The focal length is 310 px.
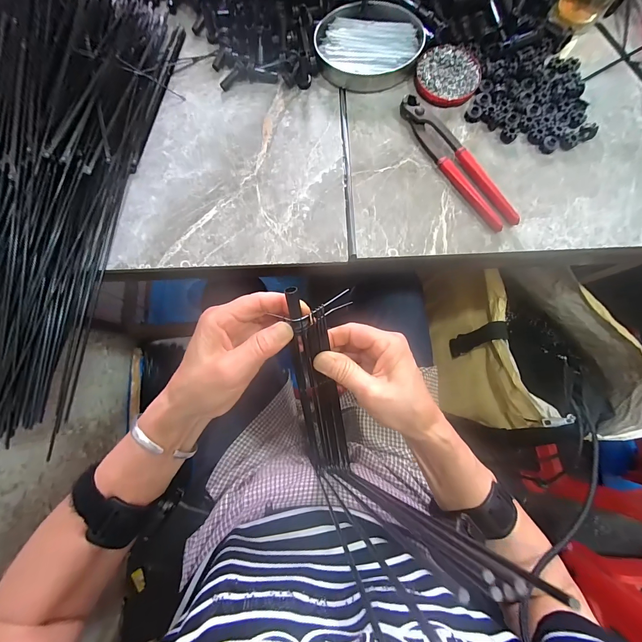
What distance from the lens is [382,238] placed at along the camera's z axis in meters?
0.361

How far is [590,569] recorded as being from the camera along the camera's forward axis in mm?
831

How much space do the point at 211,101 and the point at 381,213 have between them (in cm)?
26.4

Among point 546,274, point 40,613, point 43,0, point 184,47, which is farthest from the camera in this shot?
point 546,274

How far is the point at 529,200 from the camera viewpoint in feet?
1.208

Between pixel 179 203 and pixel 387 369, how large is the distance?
31.2 cm

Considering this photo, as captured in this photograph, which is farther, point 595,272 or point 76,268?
point 595,272

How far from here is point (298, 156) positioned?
0.380 m

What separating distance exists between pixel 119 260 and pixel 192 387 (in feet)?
0.713

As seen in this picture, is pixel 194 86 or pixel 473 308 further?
pixel 473 308

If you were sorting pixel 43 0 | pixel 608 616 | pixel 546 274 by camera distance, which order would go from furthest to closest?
pixel 608 616 → pixel 546 274 → pixel 43 0

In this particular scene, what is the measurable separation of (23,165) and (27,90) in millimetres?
79

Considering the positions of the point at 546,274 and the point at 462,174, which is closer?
the point at 462,174

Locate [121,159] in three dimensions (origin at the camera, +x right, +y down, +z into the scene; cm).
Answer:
(-23.7, -19.3, 36.3)

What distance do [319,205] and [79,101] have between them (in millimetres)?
291

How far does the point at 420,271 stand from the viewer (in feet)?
2.165

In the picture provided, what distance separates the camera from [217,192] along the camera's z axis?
37.1 cm

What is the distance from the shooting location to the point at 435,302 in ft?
2.091

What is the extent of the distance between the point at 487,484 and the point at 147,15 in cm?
65.8

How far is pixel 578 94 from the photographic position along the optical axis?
0.379 meters

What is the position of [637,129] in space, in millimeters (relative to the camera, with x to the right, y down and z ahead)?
(396, -240, 382)

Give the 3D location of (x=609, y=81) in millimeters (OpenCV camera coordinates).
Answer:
(370, -307, 391)

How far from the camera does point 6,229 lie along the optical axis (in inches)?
12.60
